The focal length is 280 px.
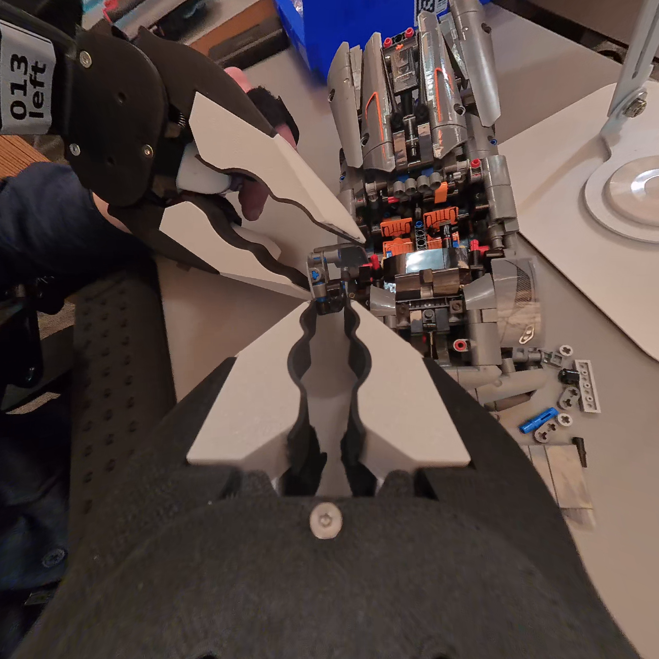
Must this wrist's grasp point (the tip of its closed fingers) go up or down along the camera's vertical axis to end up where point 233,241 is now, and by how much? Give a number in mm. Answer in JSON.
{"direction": "up", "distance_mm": 34}

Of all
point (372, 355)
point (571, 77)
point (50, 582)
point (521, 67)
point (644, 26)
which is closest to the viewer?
point (372, 355)

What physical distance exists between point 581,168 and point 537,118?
0.074 meters

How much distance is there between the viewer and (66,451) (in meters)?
0.280

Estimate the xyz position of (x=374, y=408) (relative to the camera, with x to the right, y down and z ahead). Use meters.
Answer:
(0.012, 0.022, 0.076)

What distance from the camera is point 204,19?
0.465m

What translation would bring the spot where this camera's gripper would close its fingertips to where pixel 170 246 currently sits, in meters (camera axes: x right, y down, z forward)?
(-0.092, -0.033, 0.007)

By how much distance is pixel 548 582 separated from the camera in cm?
4.3

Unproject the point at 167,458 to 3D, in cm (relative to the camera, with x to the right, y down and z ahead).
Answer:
(-3.7, 2.9, 6.3)

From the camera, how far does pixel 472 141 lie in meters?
0.198

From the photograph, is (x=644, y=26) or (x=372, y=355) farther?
(x=644, y=26)

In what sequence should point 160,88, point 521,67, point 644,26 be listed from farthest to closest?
point 521,67 → point 644,26 → point 160,88

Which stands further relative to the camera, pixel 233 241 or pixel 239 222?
pixel 239 222

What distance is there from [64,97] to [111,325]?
20.5 cm

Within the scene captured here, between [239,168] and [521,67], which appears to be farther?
[521,67]

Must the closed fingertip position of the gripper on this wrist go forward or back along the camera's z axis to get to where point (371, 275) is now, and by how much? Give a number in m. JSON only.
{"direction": "forward", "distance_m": 0.045}

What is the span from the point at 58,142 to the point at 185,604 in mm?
2824

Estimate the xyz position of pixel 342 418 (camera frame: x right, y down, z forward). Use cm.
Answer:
(0.9, 6.7, 20.8)

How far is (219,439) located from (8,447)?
0.325 meters

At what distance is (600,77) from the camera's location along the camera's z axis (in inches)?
9.98

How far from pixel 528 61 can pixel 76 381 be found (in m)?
0.554

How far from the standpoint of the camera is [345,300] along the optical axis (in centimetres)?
14.3

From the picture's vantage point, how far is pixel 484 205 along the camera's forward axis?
0.184 m

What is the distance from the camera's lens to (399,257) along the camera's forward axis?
0.626 feet

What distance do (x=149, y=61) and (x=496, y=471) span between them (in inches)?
7.90

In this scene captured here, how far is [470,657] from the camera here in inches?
1.43

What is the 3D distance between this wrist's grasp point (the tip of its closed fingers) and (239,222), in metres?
0.091
